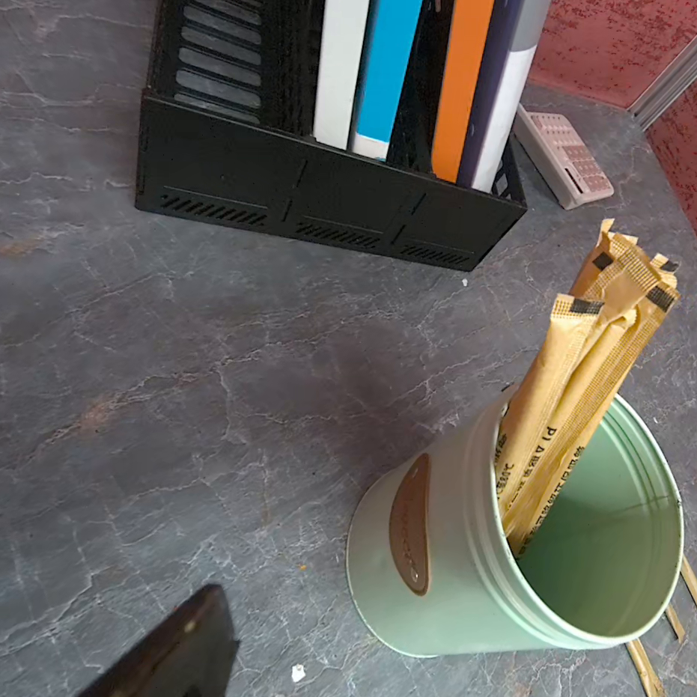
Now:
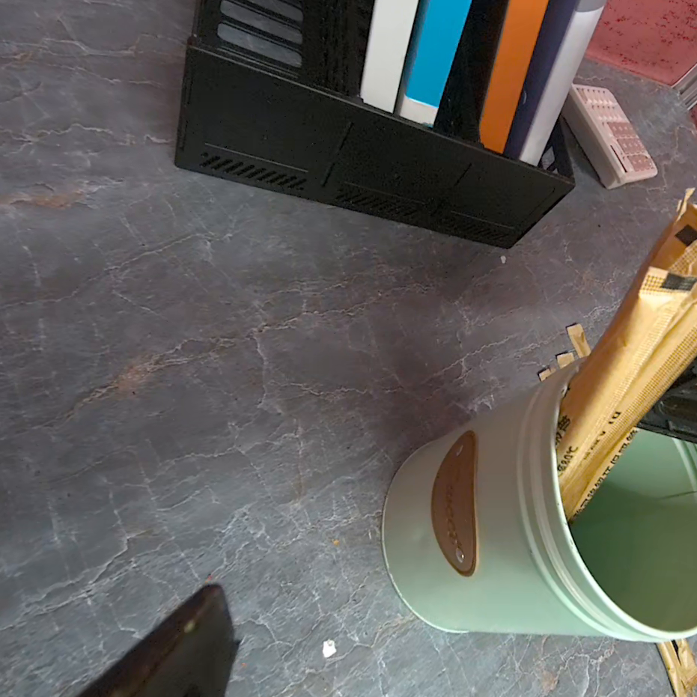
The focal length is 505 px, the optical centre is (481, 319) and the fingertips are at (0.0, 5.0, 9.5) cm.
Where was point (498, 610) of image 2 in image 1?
[454, 627]
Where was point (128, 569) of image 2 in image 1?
[93, 605]
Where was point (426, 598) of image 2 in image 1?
[386, 620]
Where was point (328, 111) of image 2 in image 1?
[282, 151]
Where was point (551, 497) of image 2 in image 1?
[491, 516]
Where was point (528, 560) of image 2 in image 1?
[475, 577]
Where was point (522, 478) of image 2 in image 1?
[467, 498]
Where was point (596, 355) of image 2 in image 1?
[529, 375]
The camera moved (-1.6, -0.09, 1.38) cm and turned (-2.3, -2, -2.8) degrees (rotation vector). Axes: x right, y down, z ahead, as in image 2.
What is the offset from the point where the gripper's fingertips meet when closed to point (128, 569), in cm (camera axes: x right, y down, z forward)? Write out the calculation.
Match in image 1: (93, 605)
Lens distortion: small, but non-square pixels can throw off triangulation
Depth by eye ≈ 22.4 cm
Right of the camera ≈ -15.7 cm
Down from the camera ≈ 10.4 cm
From the fingertips = (right, down, depth) − fingertips = (-15.7, 10.4, 22.4) − (0.0, 5.0, 9.5) = (-15.7, 5.4, 12.9) cm
Between the fingers? no
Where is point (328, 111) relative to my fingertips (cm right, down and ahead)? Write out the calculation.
Match in image 1: (282, 151)
Lens distortion: small
Corrected for the turn = (282, 151) rotated by (2.3, 2, 2.8) degrees = (308, 121)
Shift in x = 308 − 328 = -20 px
Pixels from centre = 308 − 481 = -173 px
Depth = (focal length × move right − pixels from centre × move ahead) / shift = (505 × (-1.6) − (-173) × 1.38) / (-20) = (-808 − (-238.74)) / (-20) = -569.26 / (-20) = 28.5 cm
Right of the camera ≈ -8.6 cm
Down from the camera ≈ -10.9 cm
From the fingertips = (right, down, depth) − fingertips = (-8.6, -10.9, 28.5) − (0.0, 5.0, 9.5) = (-8.6, -15.9, 19.0) cm
Between the fingers? no
